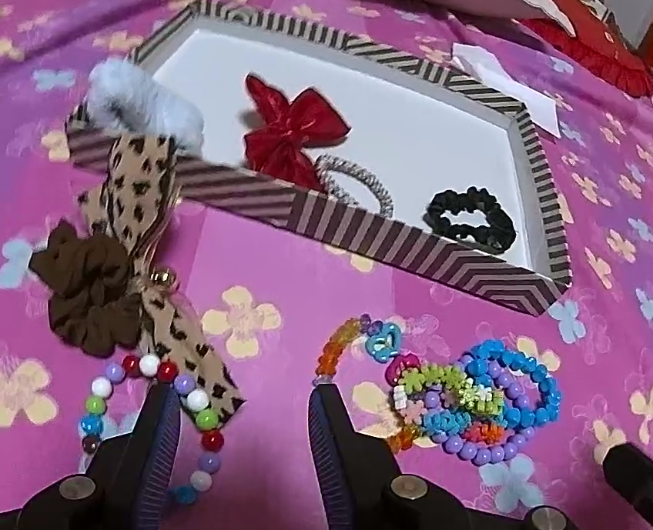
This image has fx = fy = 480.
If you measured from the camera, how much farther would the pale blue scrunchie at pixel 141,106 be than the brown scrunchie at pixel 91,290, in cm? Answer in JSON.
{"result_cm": 5.2}

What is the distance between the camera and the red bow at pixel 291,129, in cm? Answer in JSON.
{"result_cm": 31.5}

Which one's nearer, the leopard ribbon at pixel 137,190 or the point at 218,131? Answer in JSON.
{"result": "leopard ribbon at pixel 137,190"}

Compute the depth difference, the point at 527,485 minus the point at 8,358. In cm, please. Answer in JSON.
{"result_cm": 4.0}

